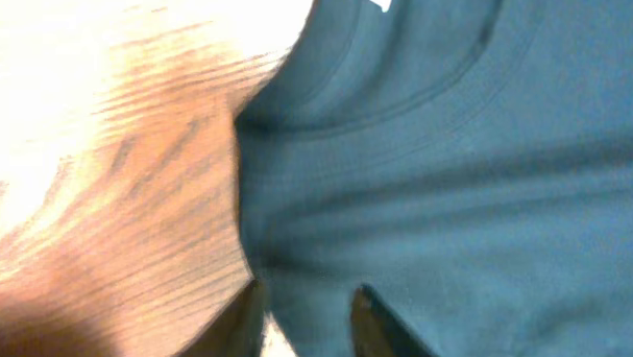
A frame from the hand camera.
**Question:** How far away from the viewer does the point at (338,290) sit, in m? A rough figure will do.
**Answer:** About 0.19 m.

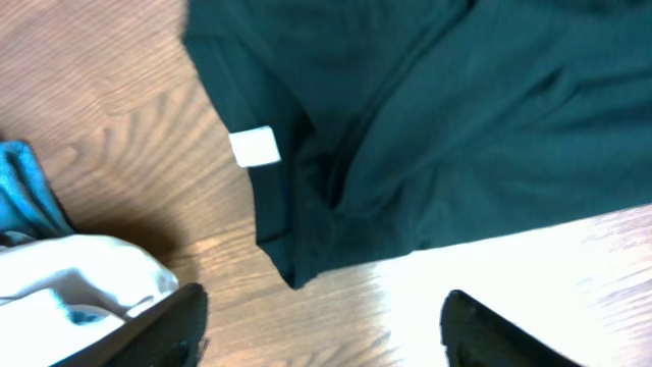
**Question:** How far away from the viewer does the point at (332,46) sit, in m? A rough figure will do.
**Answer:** About 0.23 m.

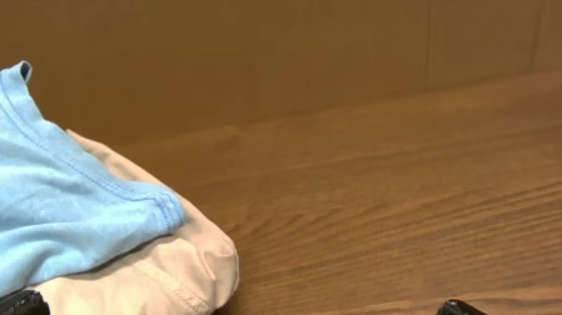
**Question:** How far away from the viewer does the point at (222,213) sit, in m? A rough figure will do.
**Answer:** About 0.42 m.

